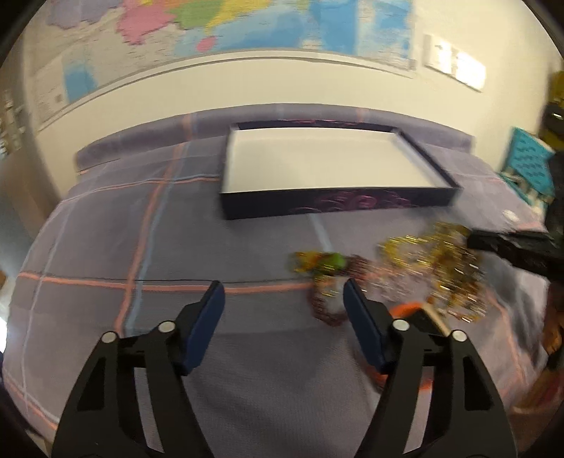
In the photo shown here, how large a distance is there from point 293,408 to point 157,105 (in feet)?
1.57

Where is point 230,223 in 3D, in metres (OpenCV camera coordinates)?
(-0.050, -0.004, 0.200)

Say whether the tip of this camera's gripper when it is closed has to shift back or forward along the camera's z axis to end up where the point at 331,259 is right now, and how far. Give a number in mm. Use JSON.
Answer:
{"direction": "forward", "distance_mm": 33}

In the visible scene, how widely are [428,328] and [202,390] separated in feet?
0.52

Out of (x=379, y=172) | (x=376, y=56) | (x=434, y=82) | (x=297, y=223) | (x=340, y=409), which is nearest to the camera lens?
(x=340, y=409)

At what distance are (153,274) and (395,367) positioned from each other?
17.7cm

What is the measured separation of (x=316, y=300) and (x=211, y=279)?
80 mm

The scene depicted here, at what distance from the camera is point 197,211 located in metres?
0.21

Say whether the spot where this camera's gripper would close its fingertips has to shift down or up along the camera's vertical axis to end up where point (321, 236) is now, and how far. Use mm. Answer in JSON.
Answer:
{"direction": "up", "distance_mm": 27}

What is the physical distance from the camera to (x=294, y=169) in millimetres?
263

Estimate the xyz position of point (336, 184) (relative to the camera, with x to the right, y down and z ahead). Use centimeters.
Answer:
(6.2, -5.0, 24.6)

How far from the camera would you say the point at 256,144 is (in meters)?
0.31

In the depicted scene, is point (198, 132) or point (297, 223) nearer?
point (297, 223)

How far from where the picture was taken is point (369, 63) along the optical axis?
315mm

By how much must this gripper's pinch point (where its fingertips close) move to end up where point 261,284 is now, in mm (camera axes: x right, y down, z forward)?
(-17, 8, 27)

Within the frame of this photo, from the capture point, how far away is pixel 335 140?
328mm

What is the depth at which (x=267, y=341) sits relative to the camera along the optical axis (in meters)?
0.13

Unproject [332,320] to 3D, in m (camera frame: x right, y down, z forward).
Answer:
(0.034, 0.064, 0.137)

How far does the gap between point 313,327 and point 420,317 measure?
0.08 metres

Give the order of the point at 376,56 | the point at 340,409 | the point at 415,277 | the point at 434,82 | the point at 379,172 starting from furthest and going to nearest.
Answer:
the point at 434,82 → the point at 376,56 → the point at 379,172 → the point at 415,277 → the point at 340,409

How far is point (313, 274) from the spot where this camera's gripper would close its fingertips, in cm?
4.1

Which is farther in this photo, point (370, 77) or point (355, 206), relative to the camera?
point (370, 77)

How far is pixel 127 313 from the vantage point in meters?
0.13

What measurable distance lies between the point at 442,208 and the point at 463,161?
25.0cm

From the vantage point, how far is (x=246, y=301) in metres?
0.15

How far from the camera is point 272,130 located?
319 millimetres

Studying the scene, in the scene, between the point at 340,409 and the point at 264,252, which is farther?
the point at 264,252
